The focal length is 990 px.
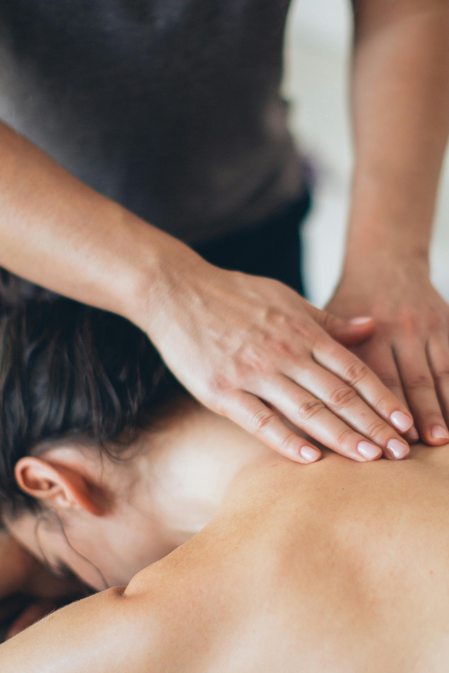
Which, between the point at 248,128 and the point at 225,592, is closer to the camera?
the point at 225,592

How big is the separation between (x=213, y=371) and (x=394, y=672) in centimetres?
34

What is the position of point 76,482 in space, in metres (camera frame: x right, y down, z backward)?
(-0.17, 0.17, -1.17)

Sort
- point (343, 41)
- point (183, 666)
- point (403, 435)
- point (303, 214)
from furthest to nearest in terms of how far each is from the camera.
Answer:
point (343, 41), point (303, 214), point (403, 435), point (183, 666)

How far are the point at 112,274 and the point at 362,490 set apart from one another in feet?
1.09

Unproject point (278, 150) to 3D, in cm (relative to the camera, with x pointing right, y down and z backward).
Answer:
(8, -28, -152)

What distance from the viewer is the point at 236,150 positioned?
56.4 inches

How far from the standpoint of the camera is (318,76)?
12.5 ft

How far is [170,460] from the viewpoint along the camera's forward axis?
3.78ft

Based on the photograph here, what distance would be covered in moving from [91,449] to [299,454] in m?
0.29

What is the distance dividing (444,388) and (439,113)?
0.45 meters

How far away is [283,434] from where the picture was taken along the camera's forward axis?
1.00 metres

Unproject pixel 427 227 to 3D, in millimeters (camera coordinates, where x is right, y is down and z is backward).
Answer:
(267, -142, -1302)

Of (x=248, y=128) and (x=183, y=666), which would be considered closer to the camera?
(x=183, y=666)

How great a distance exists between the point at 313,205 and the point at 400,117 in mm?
550

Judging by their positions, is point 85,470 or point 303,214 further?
point 303,214

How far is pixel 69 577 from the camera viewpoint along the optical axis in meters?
1.35

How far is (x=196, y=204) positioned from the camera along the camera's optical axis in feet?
4.68

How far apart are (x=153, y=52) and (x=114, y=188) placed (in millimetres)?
202

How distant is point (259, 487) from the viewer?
38.9 inches

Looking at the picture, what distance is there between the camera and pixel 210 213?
1443 mm

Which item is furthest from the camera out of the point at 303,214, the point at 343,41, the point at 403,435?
the point at 343,41

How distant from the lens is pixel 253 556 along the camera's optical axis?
0.90 m
